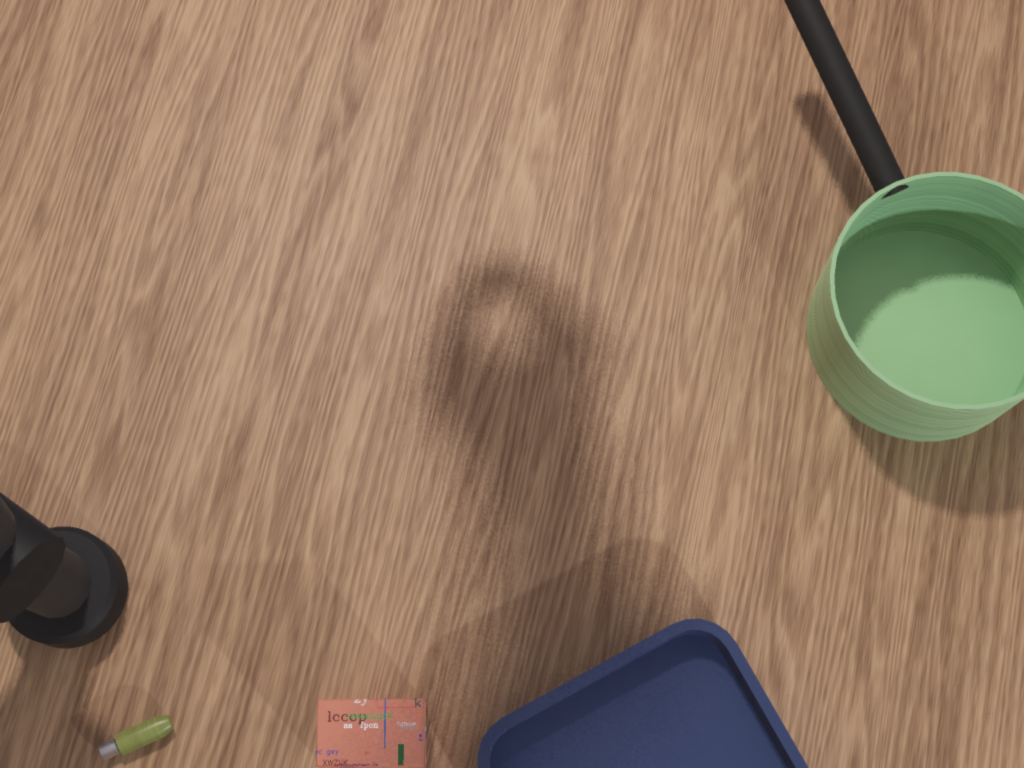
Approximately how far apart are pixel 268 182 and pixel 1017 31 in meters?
0.60

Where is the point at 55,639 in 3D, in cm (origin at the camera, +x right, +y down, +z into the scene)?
(-30.5, 17.1, 95.5)

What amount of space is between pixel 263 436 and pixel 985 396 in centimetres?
52.2

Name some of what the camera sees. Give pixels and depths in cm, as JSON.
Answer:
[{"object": "box", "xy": [371, 733], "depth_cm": 92.0}, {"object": "plug", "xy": [136, 737], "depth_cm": 95.4}]

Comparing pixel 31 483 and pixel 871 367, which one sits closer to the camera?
pixel 871 367

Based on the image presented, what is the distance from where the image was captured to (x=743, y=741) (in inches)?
37.93

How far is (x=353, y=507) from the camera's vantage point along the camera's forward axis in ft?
3.33

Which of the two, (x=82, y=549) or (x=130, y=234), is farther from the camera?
(x=130, y=234)

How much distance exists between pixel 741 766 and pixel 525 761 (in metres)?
0.14

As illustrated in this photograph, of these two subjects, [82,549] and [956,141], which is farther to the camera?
[956,141]

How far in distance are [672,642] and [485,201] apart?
35.6cm

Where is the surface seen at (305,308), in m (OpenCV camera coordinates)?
(-0.153, -0.056, 1.057)

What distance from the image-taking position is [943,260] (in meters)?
1.06

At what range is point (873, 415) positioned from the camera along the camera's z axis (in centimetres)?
100.5

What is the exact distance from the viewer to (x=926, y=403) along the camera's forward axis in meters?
0.94

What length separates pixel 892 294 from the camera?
1054 millimetres

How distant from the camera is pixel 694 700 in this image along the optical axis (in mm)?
971

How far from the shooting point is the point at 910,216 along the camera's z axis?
1043 millimetres
